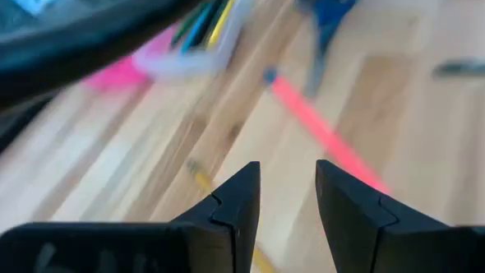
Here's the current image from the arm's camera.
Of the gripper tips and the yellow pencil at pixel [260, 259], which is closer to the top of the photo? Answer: the gripper tips
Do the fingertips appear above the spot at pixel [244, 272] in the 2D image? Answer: yes
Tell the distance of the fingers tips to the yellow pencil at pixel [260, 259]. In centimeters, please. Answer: 11.6
